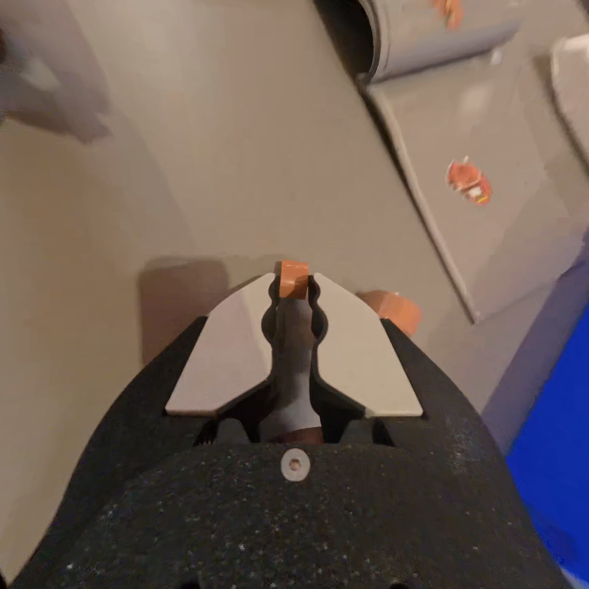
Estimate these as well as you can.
[INFO] range to the spot at (218, 68): 6.4 inches
[INFO] distance camera to the spot at (192, 140): 6.1 inches
[INFO] distance camera to the spot at (559, 461): 5.6 inches
[INFO] the spot at (263, 142) camera distance: 6.4 inches
[INFO] the spot at (425, 116) compared to the spot at (134, 59), nearer: the spot at (134, 59)
